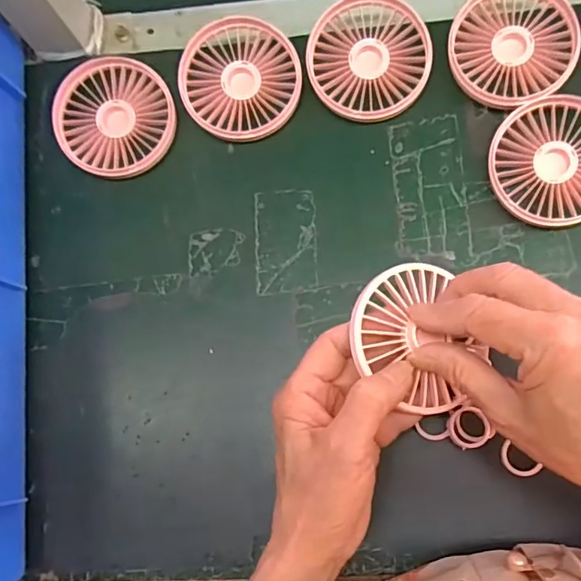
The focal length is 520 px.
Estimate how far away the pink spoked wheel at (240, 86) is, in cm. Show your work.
Endpoints: (238, 15), (238, 142)
True size ≈ 9.4 cm
Size in the image = 142 - 15 = 127 px
Distance = focal length × true size / size in the image = 520 × 9.4 / 127 = 38.5 cm
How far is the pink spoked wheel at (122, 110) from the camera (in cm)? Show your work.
Endpoints: (51, 117), (177, 117)
True size ≈ 9.5 cm
Size in the image = 177 - 51 = 126 px
Distance = focal length × true size / size in the image = 520 × 9.5 / 126 = 39.2 cm
